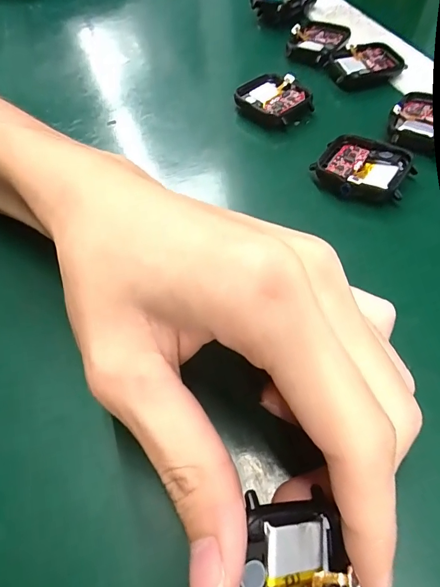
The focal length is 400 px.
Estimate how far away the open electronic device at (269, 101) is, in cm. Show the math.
Edges: (234, 100), (313, 100)
True size ≈ 5.0 cm
Apparent size = 313 - 234 = 79 px
Distance = focal length × true size / apparent size = 400 × 5.0 / 79 = 25.3 cm
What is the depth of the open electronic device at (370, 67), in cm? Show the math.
Edges: (328, 73), (403, 58)
True size ≈ 5.2 cm
Apparent size = √((403 - 328)² + (73 - 58)²) = 76 px
Distance = focal length × true size / apparent size = 400 × 5.2 / 76 = 27.4 cm
